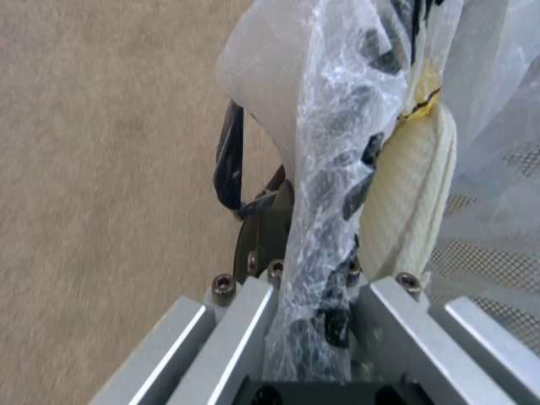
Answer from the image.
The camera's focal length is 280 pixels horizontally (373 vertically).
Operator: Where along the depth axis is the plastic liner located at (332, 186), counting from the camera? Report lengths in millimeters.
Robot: 86
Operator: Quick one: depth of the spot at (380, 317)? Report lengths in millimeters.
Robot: 85
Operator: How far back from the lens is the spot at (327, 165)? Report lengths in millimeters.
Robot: 85
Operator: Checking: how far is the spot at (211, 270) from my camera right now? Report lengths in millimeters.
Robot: 390
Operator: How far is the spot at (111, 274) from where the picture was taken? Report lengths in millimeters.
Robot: 347
